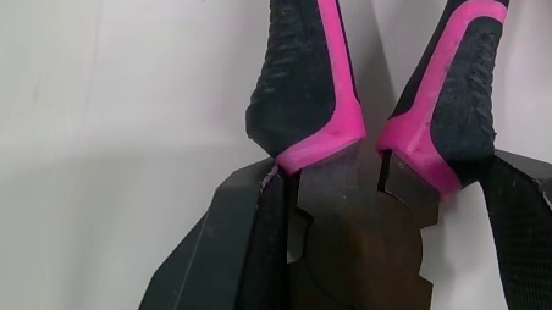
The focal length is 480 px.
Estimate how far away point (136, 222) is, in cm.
9.9
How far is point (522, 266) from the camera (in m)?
0.078
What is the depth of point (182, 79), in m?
0.108
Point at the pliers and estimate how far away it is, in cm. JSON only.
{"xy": [358, 291], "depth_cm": 7.8}
